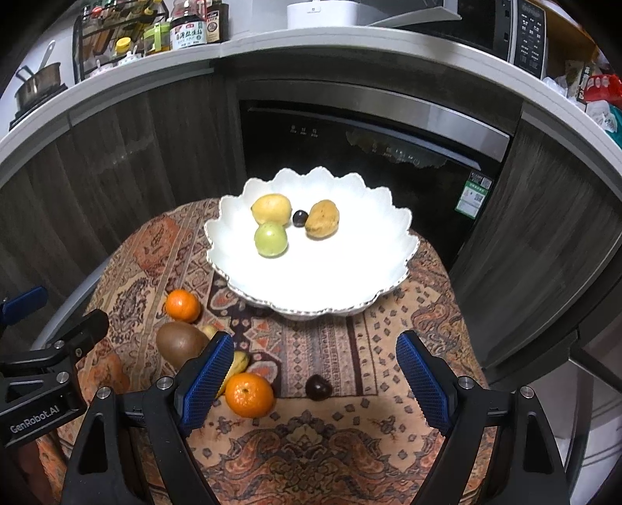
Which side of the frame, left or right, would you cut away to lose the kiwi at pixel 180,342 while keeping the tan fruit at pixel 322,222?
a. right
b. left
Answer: b. left
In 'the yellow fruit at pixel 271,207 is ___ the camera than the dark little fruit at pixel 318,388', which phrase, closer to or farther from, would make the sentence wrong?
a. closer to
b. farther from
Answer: a. closer to
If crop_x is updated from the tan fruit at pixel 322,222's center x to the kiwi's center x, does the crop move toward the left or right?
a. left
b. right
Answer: a. left
